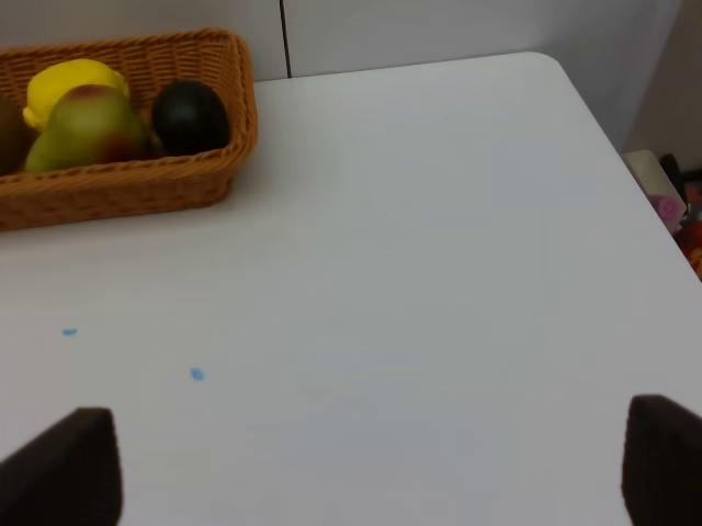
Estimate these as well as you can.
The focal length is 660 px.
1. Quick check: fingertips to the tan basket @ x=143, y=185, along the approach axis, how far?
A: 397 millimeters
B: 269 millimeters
A
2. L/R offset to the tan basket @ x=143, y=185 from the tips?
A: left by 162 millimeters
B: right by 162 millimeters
A
